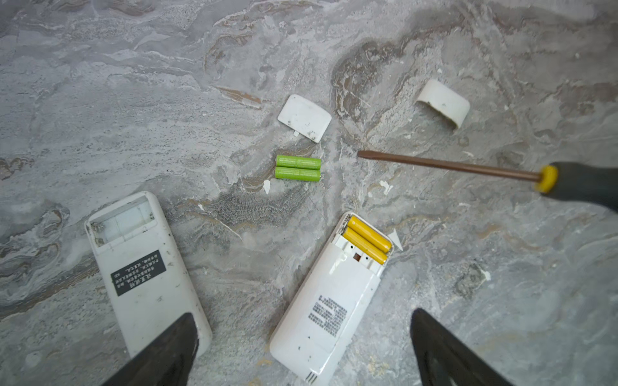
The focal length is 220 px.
Q: What forward advance puts the fingertips level with the flat white cover at (304, 116) (mm)? Number only.
A: 170
Q: Does the TCP fall short of the curved white cover at (441, 101) after 100 millimeters along its heading? Yes or no?
A: yes
Q: How far in the gripper's pointing direction does the white plastic remote control lie beyond the fingertips (mm)? Number only.
A: 60
Q: Tool tip moves 100 millimeters along its heading. Still short of the dark label afterwards? Yes or no?
A: no
Q: in gripper-cam coordinates, is the flat white cover at (304, 116) an up move or a down move?
A: up
Q: how much left or right till im lined up with the white plastic remote control
I need it in mm. Number only. Count left as positive.
A: -27
Q: how much do i slide the jaws over and up or down so they're lined up on the curved white cover at (441, 101)
I need it in mm. Number only. Positive means left and down.
A: -152, -71
